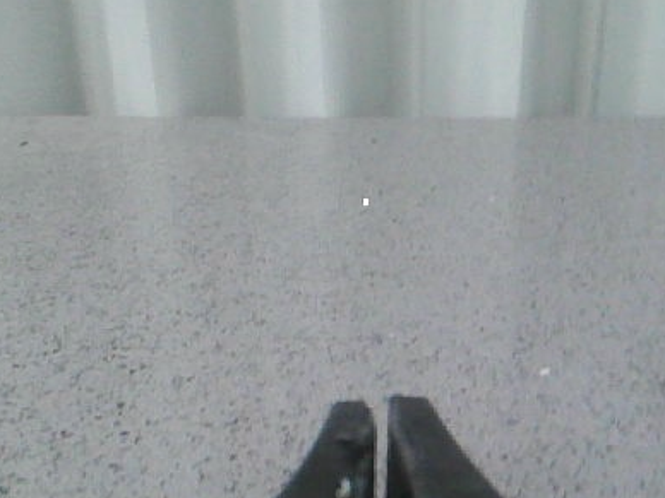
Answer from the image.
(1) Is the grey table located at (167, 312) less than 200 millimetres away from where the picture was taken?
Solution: No
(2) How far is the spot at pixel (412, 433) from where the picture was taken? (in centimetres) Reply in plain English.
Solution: The distance from the camera to the spot at pixel (412, 433) is 10.1 centimetres.
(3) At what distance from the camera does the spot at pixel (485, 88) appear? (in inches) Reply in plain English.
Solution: Seen from the camera, the spot at pixel (485, 88) lies at a depth of 26.7 inches.
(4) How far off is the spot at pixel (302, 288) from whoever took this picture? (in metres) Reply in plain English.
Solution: The spot at pixel (302, 288) sits 0.381 metres from the camera.
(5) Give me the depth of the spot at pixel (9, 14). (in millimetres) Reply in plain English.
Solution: Measured from the camera, the spot at pixel (9, 14) is 684 millimetres away.
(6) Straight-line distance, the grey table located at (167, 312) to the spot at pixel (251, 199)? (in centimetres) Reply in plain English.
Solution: The distance of the grey table located at (167, 312) from the spot at pixel (251, 199) is about 14.7 centimetres.
